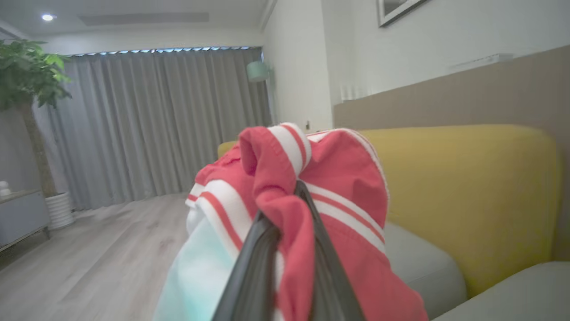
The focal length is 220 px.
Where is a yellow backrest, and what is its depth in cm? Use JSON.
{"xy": [474, 175], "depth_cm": 58.5}
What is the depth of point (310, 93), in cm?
210.2
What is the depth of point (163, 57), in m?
3.047
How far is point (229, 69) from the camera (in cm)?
333.1
